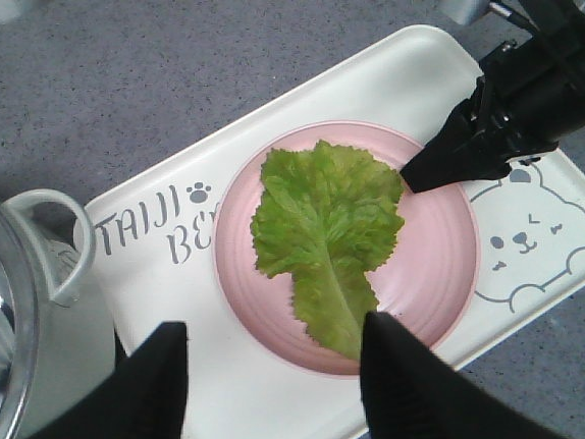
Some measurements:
Suppose the lettuce leaf stays put and the gripper edges right from the camera's view. Does the gap between them shrink?
yes
To tow the pot at [37, 341] toward the nearer side edge of the picture, do you pull it right?
no
